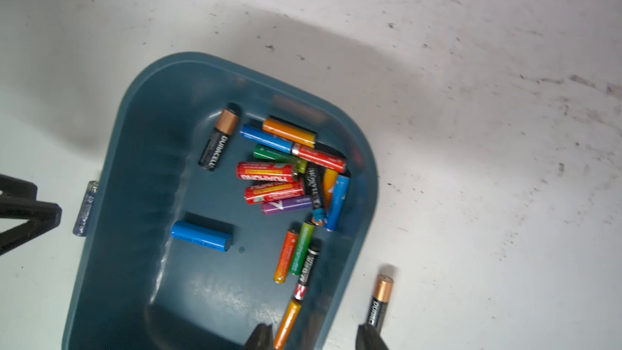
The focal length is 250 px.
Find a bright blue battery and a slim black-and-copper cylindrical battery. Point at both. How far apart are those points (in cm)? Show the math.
Bright blue battery: pixel (255, 135), depth ≈ 19.4 cm
Slim black-and-copper cylindrical battery: pixel (385, 283), depth ≈ 19.6 cm
Gap across the image ≈ 14.9 cm
Depth gap = 19.6 - 19.4 = 0.2 cm
Straight-line distance = sqrt(gap across the image^2 + depth gap^2) = sqrt(14.9^2 + 0.2^2) = 14.9 cm
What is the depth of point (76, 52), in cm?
20.9
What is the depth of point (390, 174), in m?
0.198
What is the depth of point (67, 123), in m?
0.217
